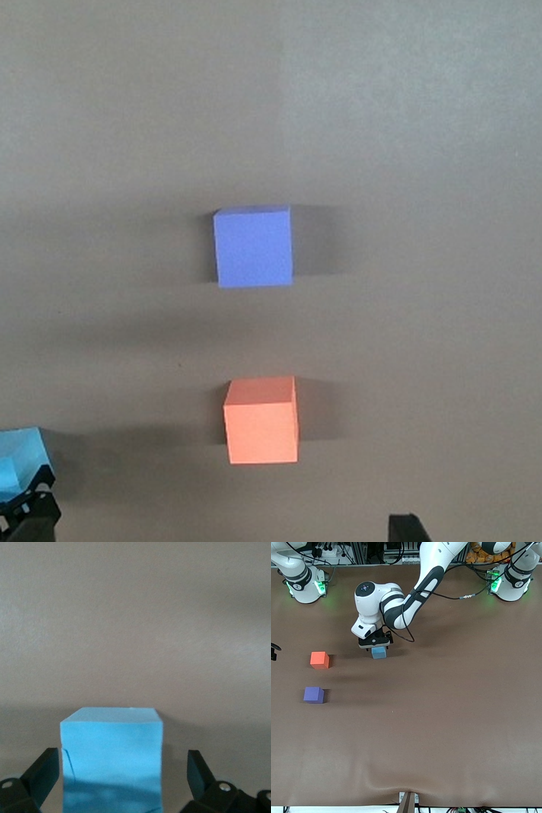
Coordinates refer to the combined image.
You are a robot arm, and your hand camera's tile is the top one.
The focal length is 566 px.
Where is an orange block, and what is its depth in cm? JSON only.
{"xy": [259, 421], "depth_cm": 50.7}
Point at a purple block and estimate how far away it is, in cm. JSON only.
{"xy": [252, 247], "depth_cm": 45.6}
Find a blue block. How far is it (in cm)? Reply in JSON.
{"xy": [2, 465], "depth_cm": 53.4}
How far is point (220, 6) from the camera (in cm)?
45.7
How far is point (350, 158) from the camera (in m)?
0.486
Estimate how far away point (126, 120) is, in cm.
49.1
